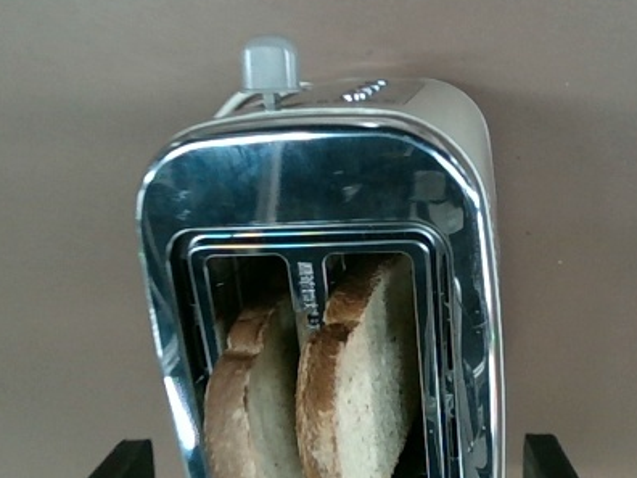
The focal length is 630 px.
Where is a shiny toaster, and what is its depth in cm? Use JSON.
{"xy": [314, 179], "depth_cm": 24.3}
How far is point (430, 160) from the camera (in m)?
0.235
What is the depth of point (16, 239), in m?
0.487
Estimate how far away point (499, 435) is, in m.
0.276
